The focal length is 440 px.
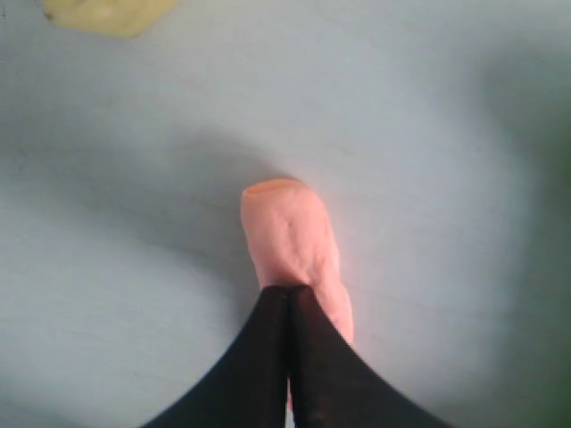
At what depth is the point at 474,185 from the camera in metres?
0.116

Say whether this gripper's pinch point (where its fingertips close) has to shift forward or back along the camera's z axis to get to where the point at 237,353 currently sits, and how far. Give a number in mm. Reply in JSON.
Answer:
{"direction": "back", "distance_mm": 38}

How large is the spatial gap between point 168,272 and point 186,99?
54 mm

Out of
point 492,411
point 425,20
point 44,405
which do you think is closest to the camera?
point 425,20

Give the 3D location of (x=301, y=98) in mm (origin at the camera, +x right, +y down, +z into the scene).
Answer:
(5, -26, 117)

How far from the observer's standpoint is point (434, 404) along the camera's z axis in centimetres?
13.6

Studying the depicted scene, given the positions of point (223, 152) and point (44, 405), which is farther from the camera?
point (44, 405)

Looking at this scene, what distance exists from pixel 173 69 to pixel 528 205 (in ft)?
0.330

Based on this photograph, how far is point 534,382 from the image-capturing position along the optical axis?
128 mm

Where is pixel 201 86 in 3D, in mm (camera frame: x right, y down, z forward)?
(-23, -30, 120)

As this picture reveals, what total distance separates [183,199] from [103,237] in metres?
0.031

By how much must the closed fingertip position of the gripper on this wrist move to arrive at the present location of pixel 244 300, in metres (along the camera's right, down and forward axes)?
(-0.014, -0.001, 0.018)

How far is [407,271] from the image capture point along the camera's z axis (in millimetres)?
126

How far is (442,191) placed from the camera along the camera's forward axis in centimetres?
11.8

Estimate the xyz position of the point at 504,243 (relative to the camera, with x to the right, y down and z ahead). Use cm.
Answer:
(5.9, 1.3, 11.9)

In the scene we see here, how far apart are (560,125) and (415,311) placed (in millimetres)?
62

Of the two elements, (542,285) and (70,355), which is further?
(70,355)

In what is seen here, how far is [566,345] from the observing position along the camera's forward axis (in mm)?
123

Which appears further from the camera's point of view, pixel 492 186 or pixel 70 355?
pixel 70 355

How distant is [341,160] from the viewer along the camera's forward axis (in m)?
0.120

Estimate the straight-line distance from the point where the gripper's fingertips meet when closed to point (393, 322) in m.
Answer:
0.033

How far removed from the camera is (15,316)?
156 mm

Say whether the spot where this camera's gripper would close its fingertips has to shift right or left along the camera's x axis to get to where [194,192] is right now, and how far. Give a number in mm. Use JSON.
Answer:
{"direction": "left", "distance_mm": 28}

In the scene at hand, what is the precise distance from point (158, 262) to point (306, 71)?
7.4 centimetres

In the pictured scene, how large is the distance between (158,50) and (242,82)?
2.4cm

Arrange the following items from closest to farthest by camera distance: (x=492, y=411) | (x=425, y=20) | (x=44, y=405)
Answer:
(x=425, y=20), (x=492, y=411), (x=44, y=405)

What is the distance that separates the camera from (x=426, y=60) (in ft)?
0.357
